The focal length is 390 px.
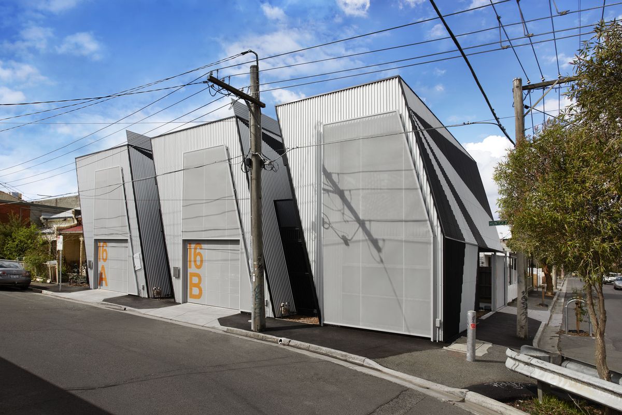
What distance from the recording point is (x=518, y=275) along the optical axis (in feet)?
39.7

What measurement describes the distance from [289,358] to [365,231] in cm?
463

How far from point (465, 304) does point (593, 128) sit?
835 cm

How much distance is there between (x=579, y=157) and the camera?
19.5ft

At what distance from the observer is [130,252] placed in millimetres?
18906

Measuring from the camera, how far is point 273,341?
1088cm

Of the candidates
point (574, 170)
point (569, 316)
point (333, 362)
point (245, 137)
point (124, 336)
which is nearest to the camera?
point (574, 170)

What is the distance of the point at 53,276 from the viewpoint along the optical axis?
2469cm

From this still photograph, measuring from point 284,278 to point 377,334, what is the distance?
4.49 meters

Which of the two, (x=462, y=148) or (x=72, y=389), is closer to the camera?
(x=72, y=389)

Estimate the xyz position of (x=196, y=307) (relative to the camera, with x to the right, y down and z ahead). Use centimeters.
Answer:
(-470, 410, 1592)

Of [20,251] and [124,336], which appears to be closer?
[124,336]

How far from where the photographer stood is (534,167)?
6980 mm

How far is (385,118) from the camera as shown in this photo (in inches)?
468

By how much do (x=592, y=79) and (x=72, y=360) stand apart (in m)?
10.7

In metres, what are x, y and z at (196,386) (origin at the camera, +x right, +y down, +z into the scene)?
(-2.02, 3.16, 6.85)

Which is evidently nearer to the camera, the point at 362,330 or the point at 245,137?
the point at 362,330

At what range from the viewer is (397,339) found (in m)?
11.0

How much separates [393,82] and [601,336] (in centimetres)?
830

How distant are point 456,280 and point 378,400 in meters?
6.35

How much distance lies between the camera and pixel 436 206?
1095 cm

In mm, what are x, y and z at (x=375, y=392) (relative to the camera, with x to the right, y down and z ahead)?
(1164, 3334, 6988)

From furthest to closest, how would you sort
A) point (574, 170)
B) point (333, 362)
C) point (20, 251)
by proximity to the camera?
point (20, 251)
point (333, 362)
point (574, 170)
